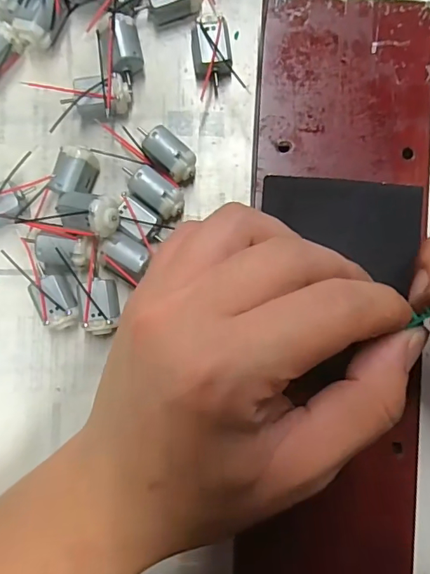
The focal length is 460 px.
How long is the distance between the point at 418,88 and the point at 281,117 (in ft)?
0.22

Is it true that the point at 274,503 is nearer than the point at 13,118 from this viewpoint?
Yes

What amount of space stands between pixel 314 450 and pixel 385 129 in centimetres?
15.8

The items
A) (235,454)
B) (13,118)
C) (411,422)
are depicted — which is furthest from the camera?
(13,118)

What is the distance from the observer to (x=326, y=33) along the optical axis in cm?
22.2

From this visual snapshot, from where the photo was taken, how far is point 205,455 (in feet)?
0.42

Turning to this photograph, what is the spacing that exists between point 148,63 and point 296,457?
0.21 meters

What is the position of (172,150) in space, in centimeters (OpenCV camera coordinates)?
(-2.1, -6.8, 22.8)

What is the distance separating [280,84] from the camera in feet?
0.72

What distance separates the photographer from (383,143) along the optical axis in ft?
0.72

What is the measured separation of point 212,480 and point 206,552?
0.443 feet

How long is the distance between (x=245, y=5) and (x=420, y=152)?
12.4 cm

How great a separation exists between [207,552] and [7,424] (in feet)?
0.40

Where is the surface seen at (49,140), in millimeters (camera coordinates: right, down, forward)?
(-89, -79, 245)

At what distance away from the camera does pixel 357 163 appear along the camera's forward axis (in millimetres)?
221

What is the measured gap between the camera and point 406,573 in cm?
21.5

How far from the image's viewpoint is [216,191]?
246 mm

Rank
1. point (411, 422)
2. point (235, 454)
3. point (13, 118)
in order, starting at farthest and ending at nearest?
1. point (13, 118)
2. point (411, 422)
3. point (235, 454)

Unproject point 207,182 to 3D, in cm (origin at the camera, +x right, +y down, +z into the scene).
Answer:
(-0.4, -5.6, 24.6)

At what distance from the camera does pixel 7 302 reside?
243mm

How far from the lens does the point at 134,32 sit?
0.773 feet

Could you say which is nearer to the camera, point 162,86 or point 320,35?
point 320,35

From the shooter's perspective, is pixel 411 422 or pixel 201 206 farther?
pixel 201 206
